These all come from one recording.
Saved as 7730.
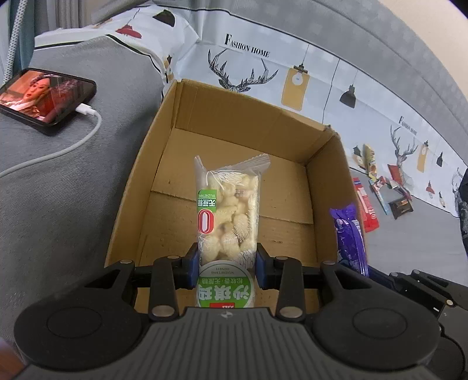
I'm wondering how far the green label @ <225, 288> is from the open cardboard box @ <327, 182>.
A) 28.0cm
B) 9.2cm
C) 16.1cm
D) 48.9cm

A

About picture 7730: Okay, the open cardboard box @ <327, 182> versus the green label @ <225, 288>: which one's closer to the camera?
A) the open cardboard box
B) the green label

B

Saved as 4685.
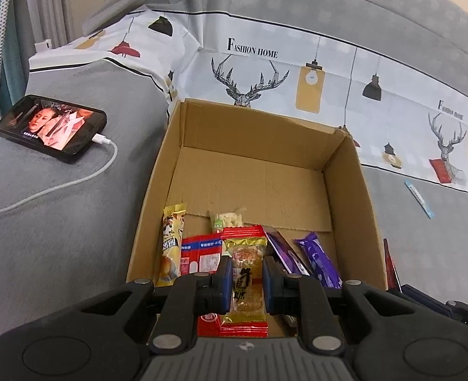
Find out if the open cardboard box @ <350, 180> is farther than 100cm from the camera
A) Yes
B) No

B

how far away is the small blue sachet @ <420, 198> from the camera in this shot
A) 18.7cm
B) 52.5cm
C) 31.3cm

B

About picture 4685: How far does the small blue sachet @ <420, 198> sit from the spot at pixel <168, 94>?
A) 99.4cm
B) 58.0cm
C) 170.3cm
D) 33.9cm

B

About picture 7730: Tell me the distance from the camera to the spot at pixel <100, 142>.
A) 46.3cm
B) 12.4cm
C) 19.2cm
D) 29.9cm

C

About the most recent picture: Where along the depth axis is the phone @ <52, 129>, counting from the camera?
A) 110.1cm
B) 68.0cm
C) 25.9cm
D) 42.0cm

C

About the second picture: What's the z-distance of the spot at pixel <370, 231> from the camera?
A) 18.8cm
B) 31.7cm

B

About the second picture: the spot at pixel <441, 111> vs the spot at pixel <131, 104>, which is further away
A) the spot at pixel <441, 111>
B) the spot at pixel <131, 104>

A

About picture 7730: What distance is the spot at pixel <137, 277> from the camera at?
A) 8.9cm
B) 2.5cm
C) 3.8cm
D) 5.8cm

A

